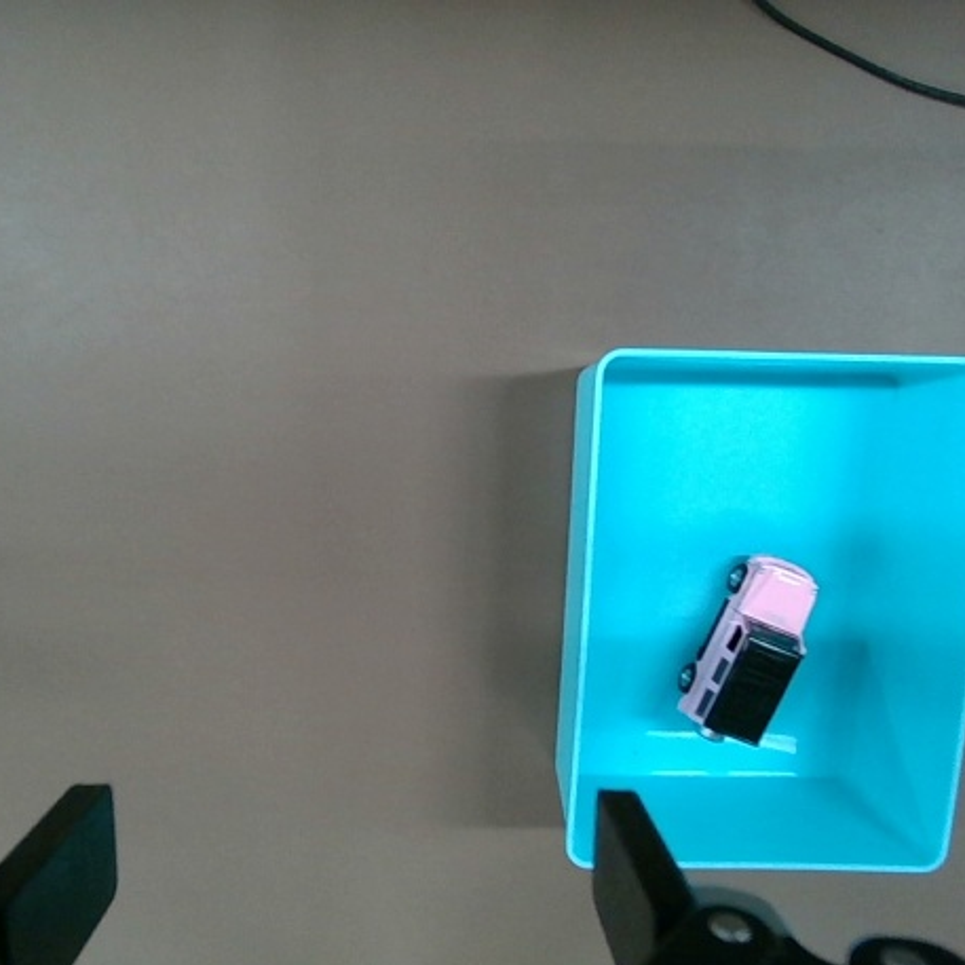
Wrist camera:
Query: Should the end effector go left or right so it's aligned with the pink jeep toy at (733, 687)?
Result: Right.
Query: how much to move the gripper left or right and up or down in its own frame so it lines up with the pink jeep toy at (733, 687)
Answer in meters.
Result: 0.211 meters right, 0.090 meters down.
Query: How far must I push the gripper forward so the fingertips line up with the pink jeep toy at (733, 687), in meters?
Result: 0.333 meters.
